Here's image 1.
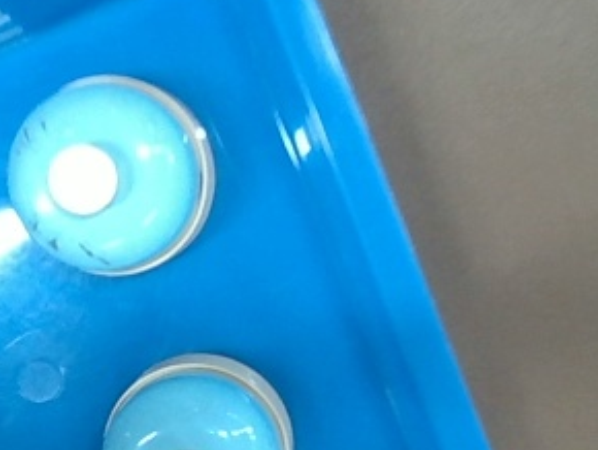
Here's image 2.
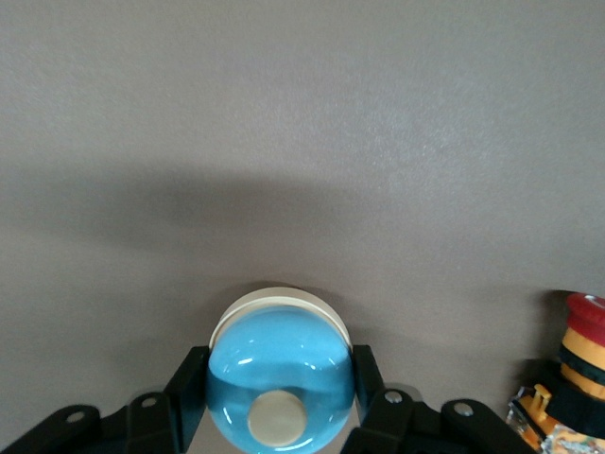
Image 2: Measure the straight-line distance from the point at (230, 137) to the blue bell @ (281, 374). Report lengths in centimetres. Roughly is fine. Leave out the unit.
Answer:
10
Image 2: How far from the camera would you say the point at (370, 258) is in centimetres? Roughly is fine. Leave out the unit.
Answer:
17
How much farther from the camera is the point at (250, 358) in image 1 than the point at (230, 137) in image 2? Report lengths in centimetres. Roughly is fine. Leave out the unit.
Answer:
12
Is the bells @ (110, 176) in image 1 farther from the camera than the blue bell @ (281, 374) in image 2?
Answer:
Yes
